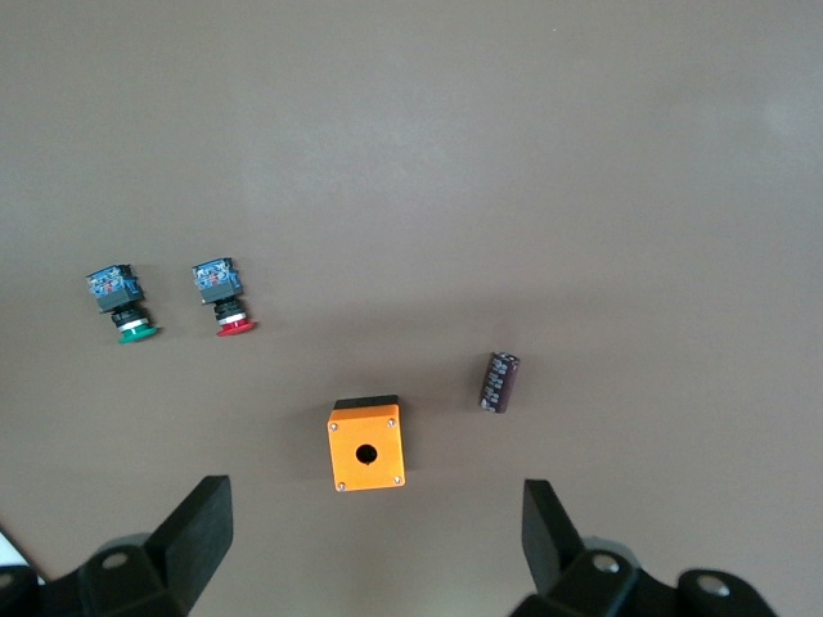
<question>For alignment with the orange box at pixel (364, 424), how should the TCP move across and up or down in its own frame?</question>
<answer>3.7 centimetres left, 9.4 centimetres down.</answer>
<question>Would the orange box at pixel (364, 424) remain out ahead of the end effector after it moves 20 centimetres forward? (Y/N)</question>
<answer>Y.</answer>
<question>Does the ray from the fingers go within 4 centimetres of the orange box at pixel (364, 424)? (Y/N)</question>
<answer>N.</answer>
